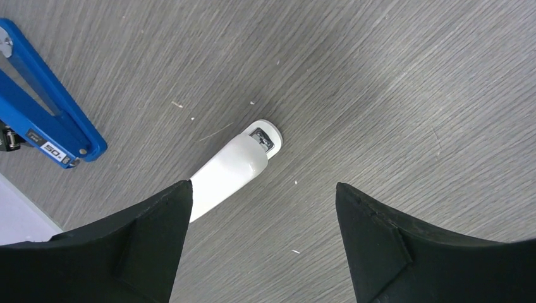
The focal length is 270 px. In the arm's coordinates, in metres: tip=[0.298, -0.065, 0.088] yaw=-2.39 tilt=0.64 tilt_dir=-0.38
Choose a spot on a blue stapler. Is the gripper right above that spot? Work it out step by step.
Blue stapler: pixel (62, 132)
Where the gripper would land: (292, 149)
Error right in the picture ≈ -0.203 m
Error up in the picture ≈ 0.007 m
Picture right, in the arm's axes = (cos(yaw), sin(yaw)) = (cos(-2.39), sin(-2.39)) = (-0.731, -0.683)
Picture up, in the arm's axes = (-sin(yaw), cos(yaw)) = (0.683, -0.731)
Move = error right · picture right + error up · picture up = -0.203 · (-0.731, -0.683) + 0.007 · (0.683, -0.731) = (0.153, 0.134) m
New position = tip + move = (0.298, -0.065) + (0.153, 0.134) = (0.451, 0.069) m
Distance to move = √(0.153² + 0.134²) = 0.203 m
Lined up (within 0.02 m)? 0.203 ≥ 0.02, so no
